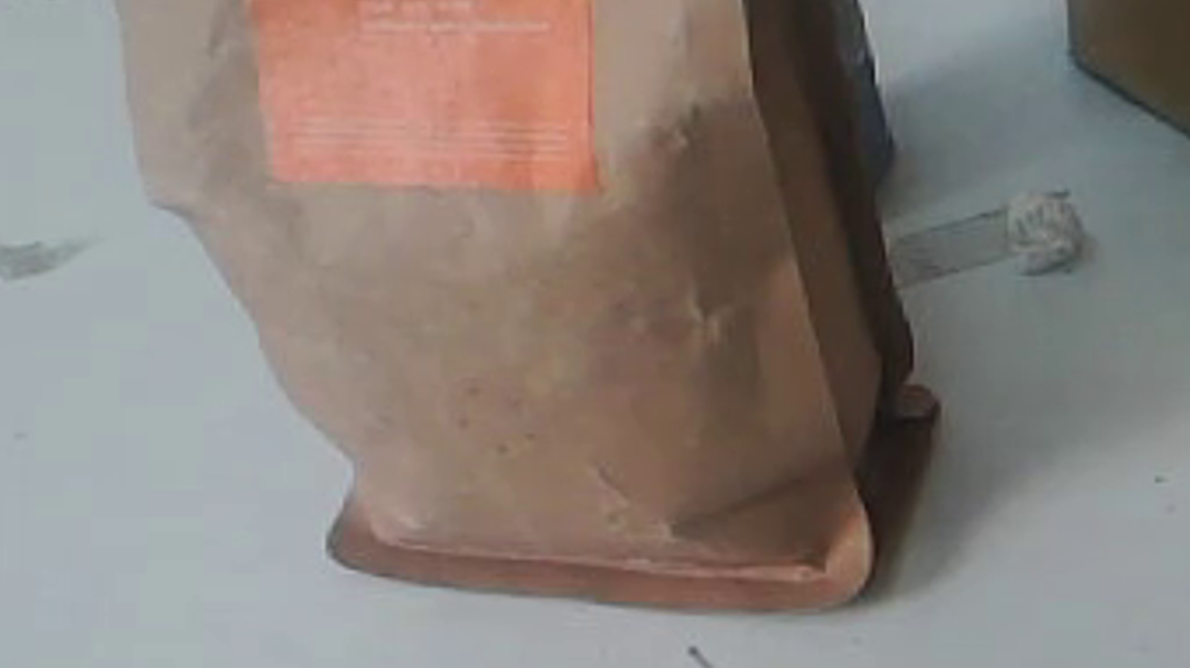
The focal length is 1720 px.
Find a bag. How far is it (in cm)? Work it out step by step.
Position in the image: (488, 89)
Edges: (184, 214), (834, 44)
Apparent size = √((834 - 184)² + (214 - 44)²) = 672 px
Actual size ≈ 11.4 cm
Depth = focal length × actual size / apparent size = 1720 × 11.4 / 672 = 29.2 cm
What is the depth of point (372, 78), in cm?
27.5
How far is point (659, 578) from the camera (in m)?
0.333
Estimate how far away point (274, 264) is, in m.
0.296
